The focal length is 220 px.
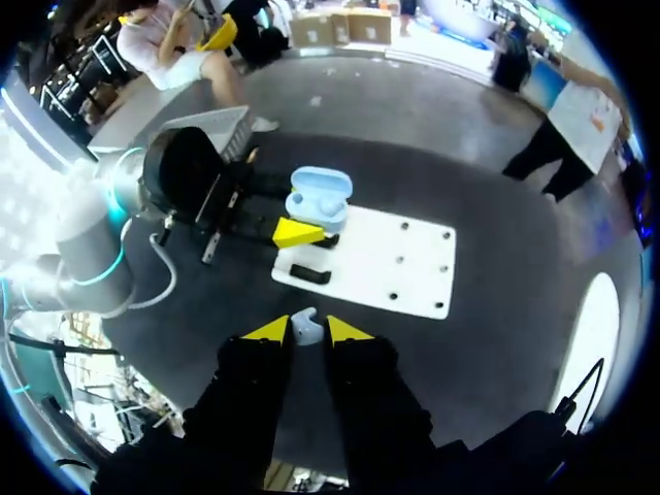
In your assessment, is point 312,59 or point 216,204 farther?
point 312,59

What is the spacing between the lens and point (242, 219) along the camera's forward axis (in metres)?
0.192

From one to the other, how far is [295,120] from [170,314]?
161.1cm

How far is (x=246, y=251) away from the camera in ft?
1.236

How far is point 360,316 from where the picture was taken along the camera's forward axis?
1.035 ft

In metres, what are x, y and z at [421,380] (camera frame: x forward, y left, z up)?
(0.262, -0.163, -0.218)

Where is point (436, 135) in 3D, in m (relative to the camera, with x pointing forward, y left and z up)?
(1.299, -0.881, 0.775)

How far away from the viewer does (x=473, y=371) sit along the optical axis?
0.245m

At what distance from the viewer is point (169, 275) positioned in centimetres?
38.0

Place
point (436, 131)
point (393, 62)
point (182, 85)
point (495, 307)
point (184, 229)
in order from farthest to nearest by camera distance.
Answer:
1. point (393, 62)
2. point (436, 131)
3. point (182, 85)
4. point (184, 229)
5. point (495, 307)

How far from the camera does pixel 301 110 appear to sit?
1.563m

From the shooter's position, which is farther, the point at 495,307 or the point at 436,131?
the point at 436,131

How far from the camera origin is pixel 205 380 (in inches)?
11.82

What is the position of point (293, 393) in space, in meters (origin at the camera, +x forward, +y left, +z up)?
(0.284, 0.037, -0.242)

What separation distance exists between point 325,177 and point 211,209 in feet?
0.352

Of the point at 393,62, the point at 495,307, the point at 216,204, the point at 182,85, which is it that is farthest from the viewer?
the point at 393,62

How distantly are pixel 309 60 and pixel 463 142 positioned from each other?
1982mm

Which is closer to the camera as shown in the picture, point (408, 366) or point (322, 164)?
point (408, 366)

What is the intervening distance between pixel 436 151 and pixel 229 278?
1.490 meters

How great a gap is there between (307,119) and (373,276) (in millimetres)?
1560

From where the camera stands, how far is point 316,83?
5.612 ft

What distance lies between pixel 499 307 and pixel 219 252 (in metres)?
0.529

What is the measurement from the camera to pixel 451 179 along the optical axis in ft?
1.219
